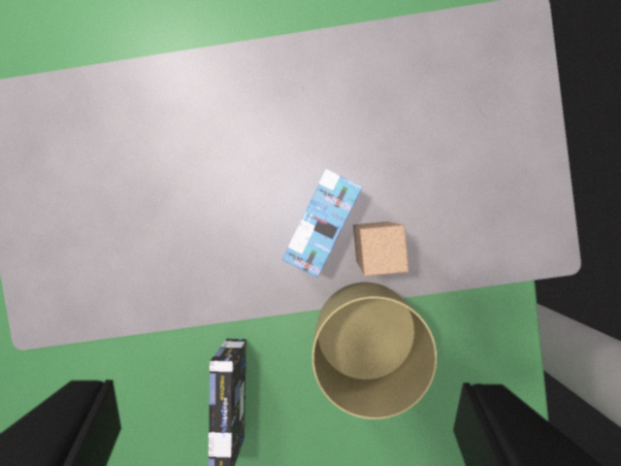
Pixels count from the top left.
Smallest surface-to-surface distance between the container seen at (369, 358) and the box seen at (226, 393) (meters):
0.068 metres
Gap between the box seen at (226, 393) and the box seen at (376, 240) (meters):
0.133 metres
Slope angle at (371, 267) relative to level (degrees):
0 degrees
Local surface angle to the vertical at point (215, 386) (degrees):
90 degrees
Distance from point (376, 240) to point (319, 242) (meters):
0.065 metres
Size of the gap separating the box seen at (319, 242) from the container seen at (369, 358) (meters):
0.026 metres
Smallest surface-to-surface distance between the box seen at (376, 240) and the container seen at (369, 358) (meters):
0.019 metres
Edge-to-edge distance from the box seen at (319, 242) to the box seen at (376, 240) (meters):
0.010 metres
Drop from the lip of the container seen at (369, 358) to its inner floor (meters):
0.085 metres
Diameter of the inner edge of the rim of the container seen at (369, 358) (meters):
0.097 metres
